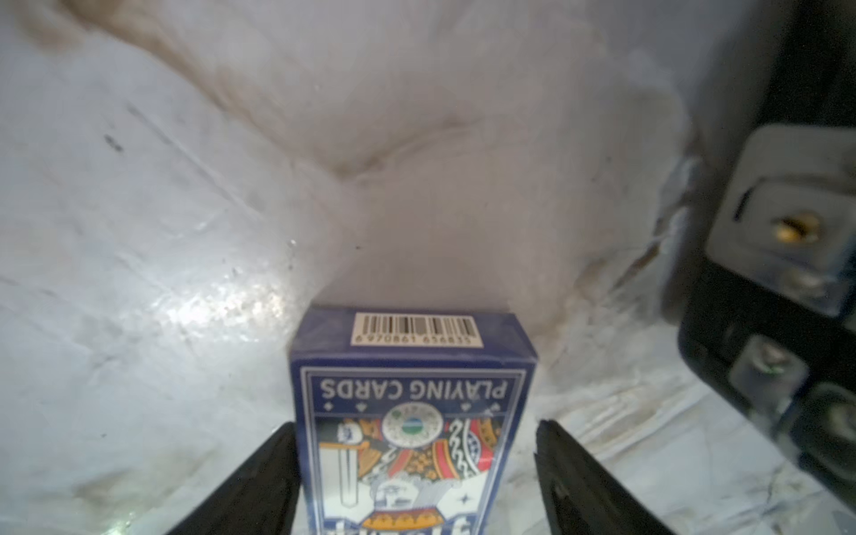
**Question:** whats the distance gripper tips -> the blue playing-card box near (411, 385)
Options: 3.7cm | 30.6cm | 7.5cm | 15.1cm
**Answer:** 3.7cm

